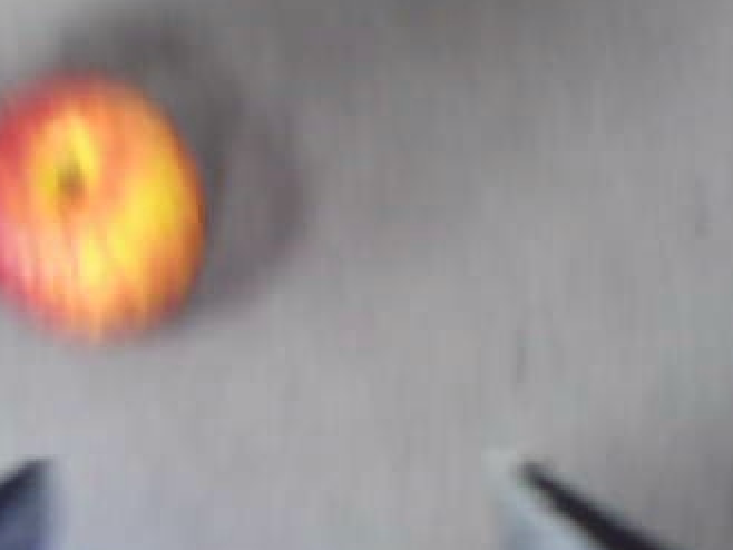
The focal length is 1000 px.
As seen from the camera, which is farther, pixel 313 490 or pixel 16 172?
pixel 313 490

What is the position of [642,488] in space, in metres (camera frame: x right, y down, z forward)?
(0.084, 0.065, 0.313)

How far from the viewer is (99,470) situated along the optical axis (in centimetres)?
33.4

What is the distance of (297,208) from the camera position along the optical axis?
1.132ft

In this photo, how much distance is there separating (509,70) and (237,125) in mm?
95

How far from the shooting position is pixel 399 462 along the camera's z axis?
1.061ft

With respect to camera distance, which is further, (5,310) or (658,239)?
(5,310)

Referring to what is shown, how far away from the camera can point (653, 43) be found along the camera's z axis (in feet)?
1.115

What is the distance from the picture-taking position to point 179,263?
311mm

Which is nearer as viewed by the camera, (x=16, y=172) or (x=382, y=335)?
(x=16, y=172)

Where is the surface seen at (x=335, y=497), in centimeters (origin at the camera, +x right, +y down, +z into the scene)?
(-1.0, 7.2, 32.4)

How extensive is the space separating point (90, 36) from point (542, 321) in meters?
0.194

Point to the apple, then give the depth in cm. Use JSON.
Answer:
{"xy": [83, 205], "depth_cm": 29.6}

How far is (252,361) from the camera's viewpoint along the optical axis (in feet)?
1.103

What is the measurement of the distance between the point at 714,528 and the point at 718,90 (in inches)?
5.42

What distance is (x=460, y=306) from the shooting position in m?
0.331

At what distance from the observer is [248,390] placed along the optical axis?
0.334 meters

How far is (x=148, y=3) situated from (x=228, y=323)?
0.125 metres
